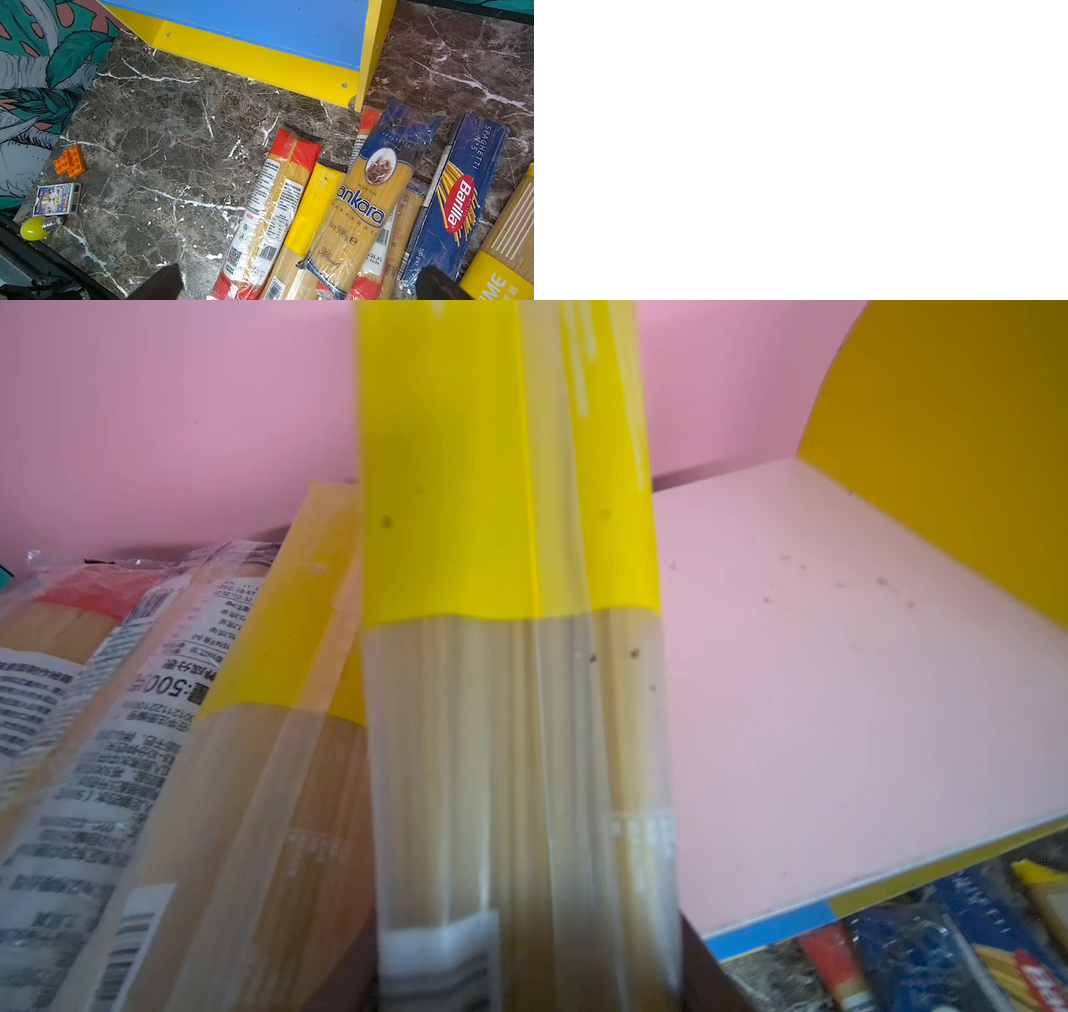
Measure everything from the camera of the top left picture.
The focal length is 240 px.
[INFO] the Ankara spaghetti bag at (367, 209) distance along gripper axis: 18.7 cm.
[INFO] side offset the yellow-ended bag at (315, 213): Right: 3.3 cm.
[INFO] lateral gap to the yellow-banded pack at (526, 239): Right: 32.0 cm.
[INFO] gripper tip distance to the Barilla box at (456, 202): 33.5 cm.
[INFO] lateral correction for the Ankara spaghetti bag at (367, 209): Right: 9.9 cm.
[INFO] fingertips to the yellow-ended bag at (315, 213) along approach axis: 23.5 cm.
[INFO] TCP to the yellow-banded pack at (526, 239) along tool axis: 17.3 cm.
